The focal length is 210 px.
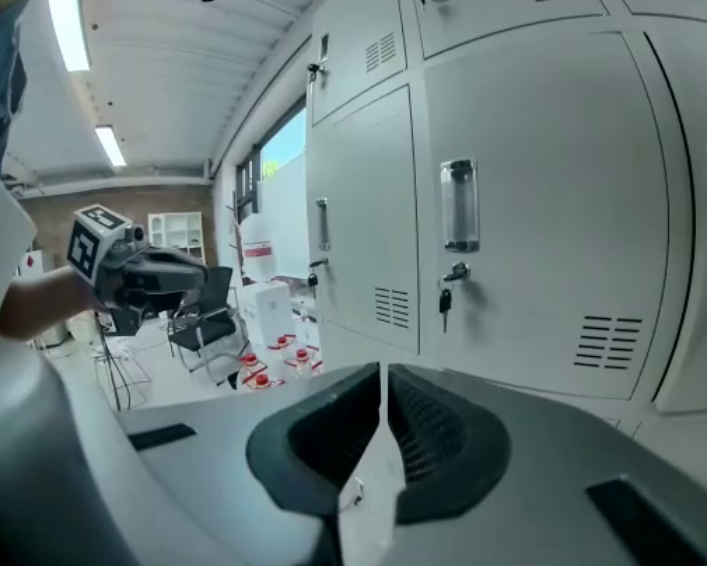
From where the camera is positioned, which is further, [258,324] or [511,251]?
[258,324]

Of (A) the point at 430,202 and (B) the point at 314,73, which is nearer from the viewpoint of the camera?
(A) the point at 430,202

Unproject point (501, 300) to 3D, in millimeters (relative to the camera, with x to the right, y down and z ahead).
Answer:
(176, 25, 217)

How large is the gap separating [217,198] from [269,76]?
9.987 feet

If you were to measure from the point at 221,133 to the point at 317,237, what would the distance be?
156.07 inches

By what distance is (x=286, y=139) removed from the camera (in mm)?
2149

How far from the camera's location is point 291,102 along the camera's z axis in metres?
1.820

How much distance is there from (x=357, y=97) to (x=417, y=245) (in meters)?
0.308

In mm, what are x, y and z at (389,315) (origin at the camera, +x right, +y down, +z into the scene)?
(62, 58, 361)

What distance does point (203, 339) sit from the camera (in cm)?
169.8

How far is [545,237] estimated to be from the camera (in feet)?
0.546

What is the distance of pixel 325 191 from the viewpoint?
0.424 metres

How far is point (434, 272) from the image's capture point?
0.917 feet

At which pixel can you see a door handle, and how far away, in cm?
(458,203), 23.0 cm

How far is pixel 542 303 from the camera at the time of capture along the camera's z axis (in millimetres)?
182

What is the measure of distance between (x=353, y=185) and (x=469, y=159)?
21.2cm

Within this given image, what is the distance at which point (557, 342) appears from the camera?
0.574 feet

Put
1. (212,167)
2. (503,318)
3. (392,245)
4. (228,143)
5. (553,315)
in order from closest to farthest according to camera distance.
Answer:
(553,315) < (503,318) < (392,245) < (228,143) < (212,167)
